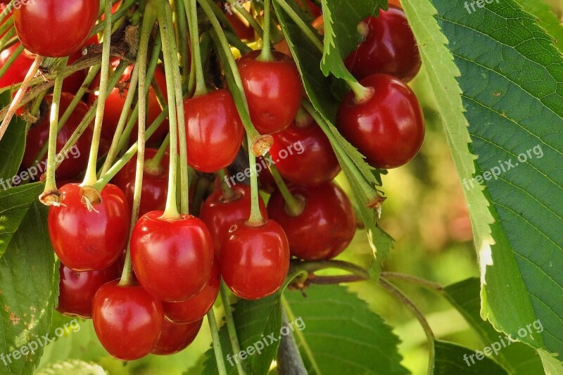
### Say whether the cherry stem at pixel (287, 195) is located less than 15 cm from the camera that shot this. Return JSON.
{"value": false}

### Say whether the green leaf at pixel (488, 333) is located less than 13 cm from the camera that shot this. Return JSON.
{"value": false}

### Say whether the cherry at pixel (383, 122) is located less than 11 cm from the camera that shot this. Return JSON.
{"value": false}

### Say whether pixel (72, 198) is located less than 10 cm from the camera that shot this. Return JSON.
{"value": false}

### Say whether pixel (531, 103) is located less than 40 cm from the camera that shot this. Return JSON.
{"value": true}

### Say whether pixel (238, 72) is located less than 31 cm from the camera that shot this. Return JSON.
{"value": true}

